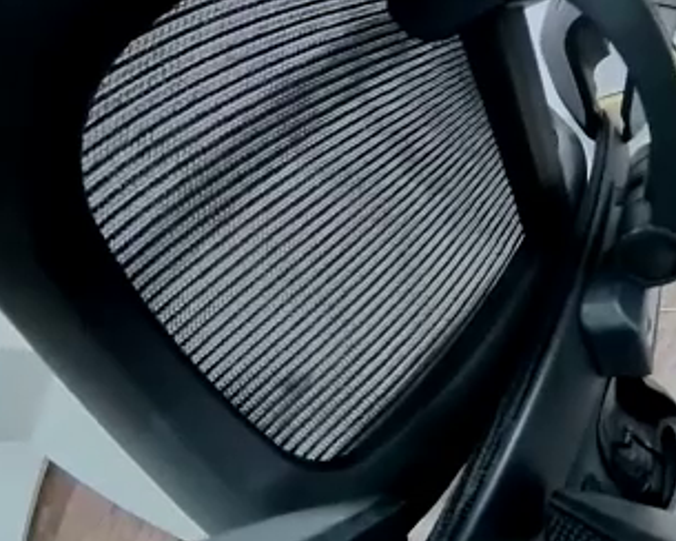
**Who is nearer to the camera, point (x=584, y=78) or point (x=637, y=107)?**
Point (x=637, y=107).

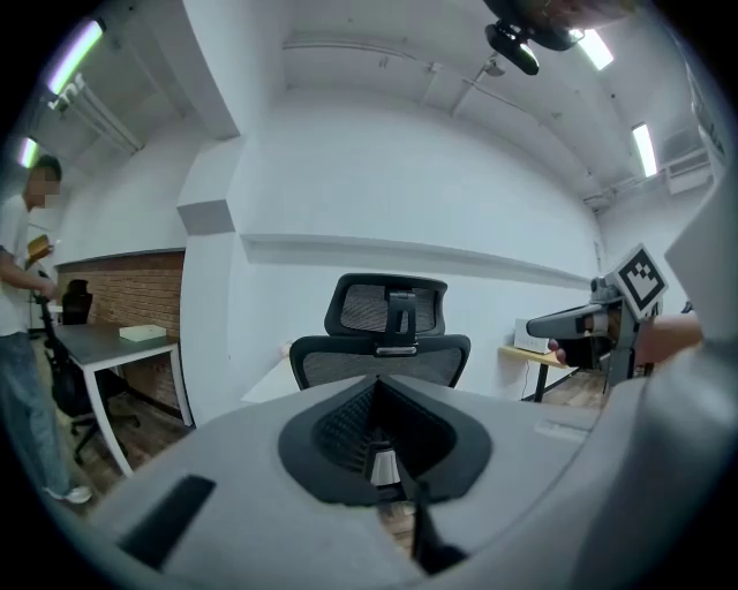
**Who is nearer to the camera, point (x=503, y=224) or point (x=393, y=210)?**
Point (x=393, y=210).

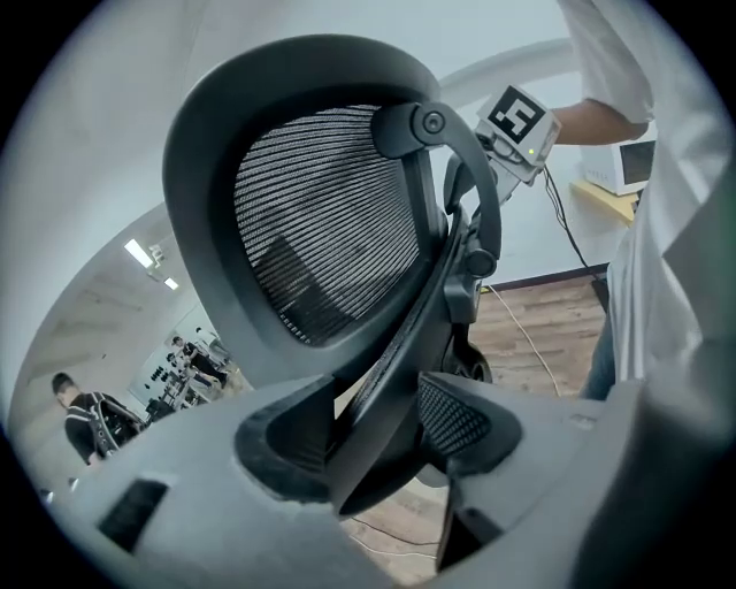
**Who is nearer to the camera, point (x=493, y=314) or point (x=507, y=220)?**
Point (x=507, y=220).

